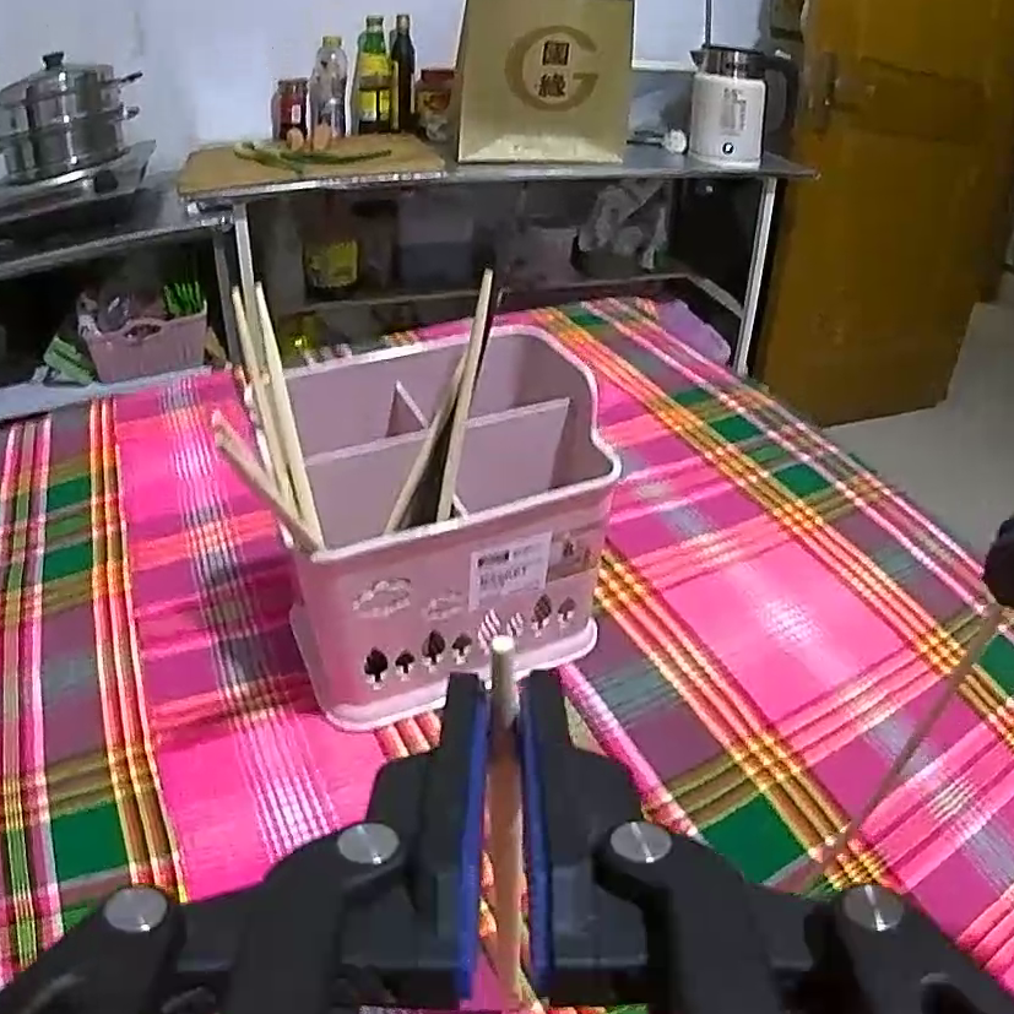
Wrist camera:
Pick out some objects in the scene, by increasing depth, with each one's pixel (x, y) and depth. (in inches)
- pink plastic basket: [381, 624], 12.5 in
- wooden cutting board: [215, 168], 45.2 in
- pink plastic basket: [145, 347], 45.9 in
- white electric kettle: [731, 123], 48.9 in
- dark glass bottle: [402, 52], 53.7 in
- clear bottle: [373, 85], 54.8 in
- clear bottle: [329, 99], 54.8 in

